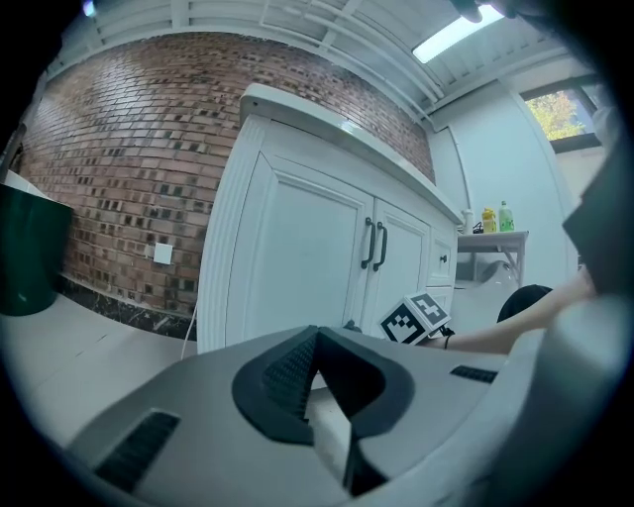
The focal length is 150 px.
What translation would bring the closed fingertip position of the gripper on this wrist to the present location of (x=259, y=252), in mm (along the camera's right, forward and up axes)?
(-108, 147, 51)

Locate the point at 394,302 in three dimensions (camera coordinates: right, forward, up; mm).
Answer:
(238, 404, -156)

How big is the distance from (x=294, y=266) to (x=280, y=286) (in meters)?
0.046

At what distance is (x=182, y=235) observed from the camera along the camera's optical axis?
555mm

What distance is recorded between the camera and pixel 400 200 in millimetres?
425

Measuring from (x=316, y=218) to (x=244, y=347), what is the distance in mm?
270

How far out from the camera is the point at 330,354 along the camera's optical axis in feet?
0.277

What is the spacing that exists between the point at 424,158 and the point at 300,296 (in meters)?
2.242

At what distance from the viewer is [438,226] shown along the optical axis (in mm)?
535

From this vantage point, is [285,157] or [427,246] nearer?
[285,157]

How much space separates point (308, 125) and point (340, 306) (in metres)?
0.420

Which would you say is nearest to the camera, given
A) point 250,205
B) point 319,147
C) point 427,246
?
point 250,205

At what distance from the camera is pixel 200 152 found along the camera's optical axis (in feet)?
1.891

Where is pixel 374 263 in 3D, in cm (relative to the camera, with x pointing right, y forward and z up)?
(15.1, 36.3, -3.4)

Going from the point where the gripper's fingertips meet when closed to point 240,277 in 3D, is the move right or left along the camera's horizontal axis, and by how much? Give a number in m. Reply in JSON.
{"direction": "left", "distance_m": 0.137}

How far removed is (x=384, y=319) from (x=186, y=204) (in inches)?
33.80

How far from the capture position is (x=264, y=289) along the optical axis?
25.9 cm

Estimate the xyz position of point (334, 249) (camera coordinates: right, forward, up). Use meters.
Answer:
(0.042, 0.325, 0.003)

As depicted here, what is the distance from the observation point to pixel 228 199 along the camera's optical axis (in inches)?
9.17

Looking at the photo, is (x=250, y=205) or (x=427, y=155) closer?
(x=250, y=205)

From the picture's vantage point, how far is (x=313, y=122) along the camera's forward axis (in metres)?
0.270

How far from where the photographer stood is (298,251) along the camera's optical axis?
11.41 inches

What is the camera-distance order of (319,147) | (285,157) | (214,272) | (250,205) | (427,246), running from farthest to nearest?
(427,246), (319,147), (285,157), (250,205), (214,272)

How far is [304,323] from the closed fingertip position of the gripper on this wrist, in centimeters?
20.8

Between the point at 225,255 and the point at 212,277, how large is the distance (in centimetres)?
4.3

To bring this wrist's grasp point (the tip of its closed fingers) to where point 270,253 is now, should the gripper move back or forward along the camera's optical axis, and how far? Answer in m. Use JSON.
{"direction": "forward", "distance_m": 0.156}

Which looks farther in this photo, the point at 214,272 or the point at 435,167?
the point at 435,167
